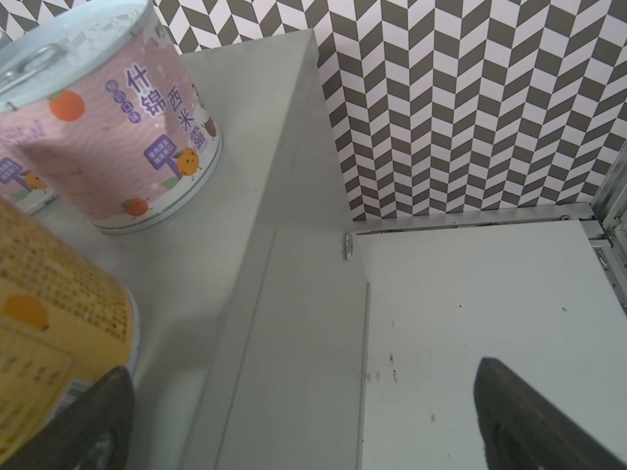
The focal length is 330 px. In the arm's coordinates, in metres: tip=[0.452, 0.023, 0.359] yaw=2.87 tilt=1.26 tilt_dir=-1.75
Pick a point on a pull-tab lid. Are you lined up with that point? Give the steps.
Pull-tab lid: pixel (75, 41)
Spot straight below the gripper: below the image
Error right in the image ≈ -0.058 m
Error up in the image ≈ 0.090 m
Image right, in the arm's axes = (cos(yaw), sin(yaw)) = (cos(2.87), sin(2.87)) = (-0.963, 0.268)
Image up, in the arm's axes = (-sin(yaw), cos(yaw)) = (-0.268, -0.963)
Move = error right × image right + error up × image up = -0.058 × (-0.963, 0.268) + 0.090 × (-0.268, -0.963) = (0.032, -0.102) m
Target = tip + move = (0.452, 0.023) + (0.032, -0.102) = (0.484, -0.079) m
Length of the move = √(0.032² + (-0.102)²) = 0.107 m
Lined up (within 0.02 m)? 0.107 ≥ 0.02, so no
